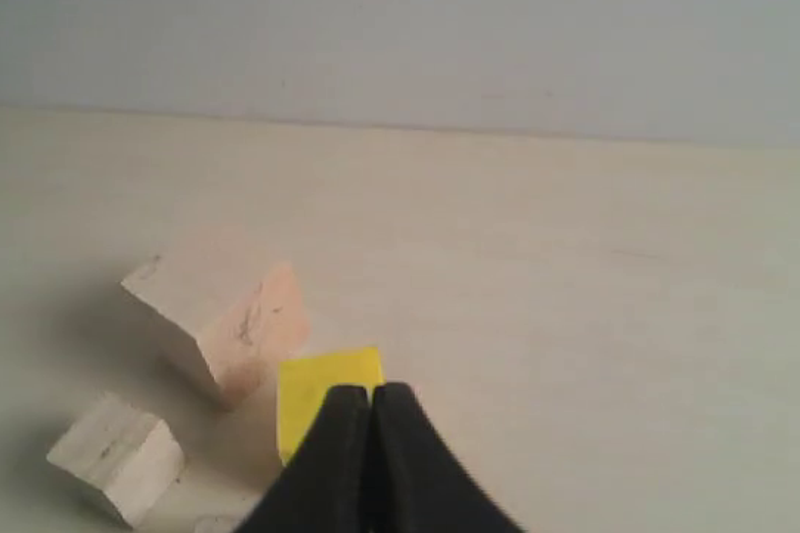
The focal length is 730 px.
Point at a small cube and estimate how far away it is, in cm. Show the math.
Pixel: (121, 455)
Edge pixels: (77, 420), (162, 490)
Apparent size = √((162 − 77)² + (490 − 420)²) = 110 px
True size ≈ 6.5 cm
Distance from the camera = focal length × true size / apparent size = 730 × 6.5 / 110 = 43.1 cm
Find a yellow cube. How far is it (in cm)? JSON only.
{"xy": [306, 378], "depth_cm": 41.2}
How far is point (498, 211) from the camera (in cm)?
58.5
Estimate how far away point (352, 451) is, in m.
0.093
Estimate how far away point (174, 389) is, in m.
0.498
